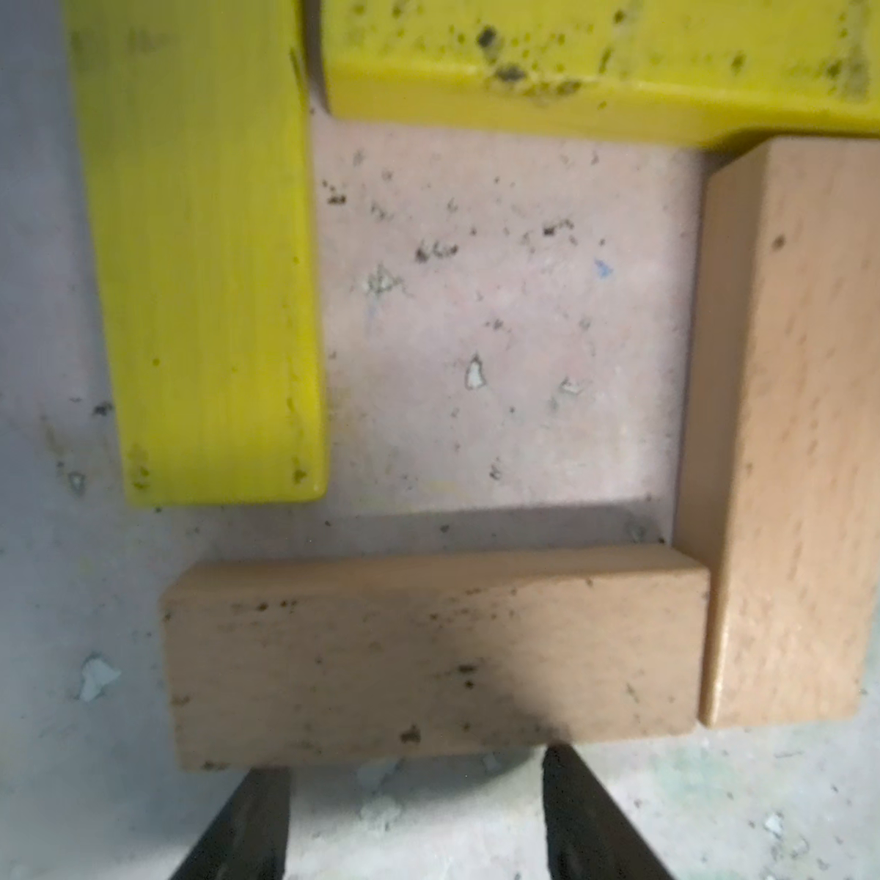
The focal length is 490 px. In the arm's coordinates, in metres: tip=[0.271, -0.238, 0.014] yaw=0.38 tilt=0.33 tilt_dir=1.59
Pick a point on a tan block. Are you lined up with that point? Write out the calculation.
Tan block: at (430, 654)
Going straight down, the gripper lands at: (417, 744)
Error right in the image ≈ 0.000 m
Error up in the image ≈ 0.025 m
Image right, in the arm's axes = (cos(yaw), sin(yaw)) = (cos(0.38), sin(0.38)) = (0.929, 0.371)
Image up, in the arm's axes = (-sin(yaw), cos(yaw)) = (-0.371, 0.929)
Move = error right × image right + error up × image up = 0.000 × (0.929, 0.371) + 0.025 × (-0.371, 0.929) = (-0.009, 0.023) m
Target = tip + move = (0.271, -0.238) + (-0.009, 0.023) = (0.262, -0.215) m
Distance to move = √((-0.009)² + 0.023²) = 0.025 m
Lined up (within 0.02 m)? 0.025 ≥ 0.02, so no
